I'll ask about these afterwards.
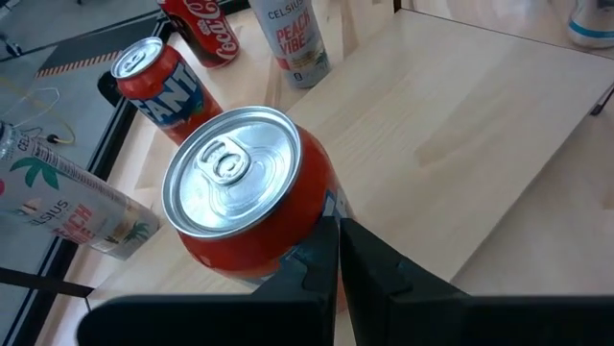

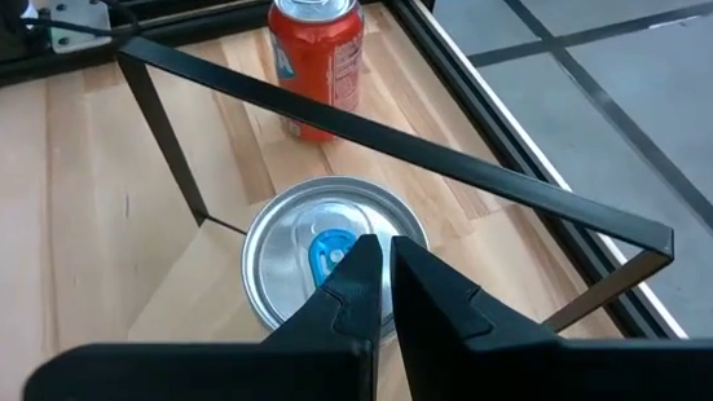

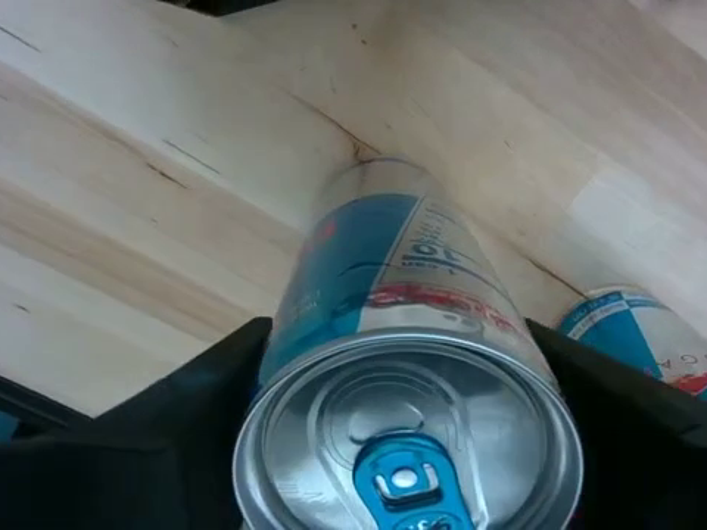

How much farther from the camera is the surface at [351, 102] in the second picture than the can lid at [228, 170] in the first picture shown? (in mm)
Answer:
219 millimetres
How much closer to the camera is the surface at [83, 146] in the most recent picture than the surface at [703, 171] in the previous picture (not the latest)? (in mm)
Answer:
1242 millimetres
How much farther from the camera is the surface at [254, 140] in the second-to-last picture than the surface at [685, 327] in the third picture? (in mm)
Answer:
182 millimetres
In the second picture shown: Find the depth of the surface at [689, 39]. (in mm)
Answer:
1802 millimetres
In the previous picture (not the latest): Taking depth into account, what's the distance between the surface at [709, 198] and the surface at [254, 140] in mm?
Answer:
1600 millimetres
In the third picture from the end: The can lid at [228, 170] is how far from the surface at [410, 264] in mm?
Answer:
72 millimetres
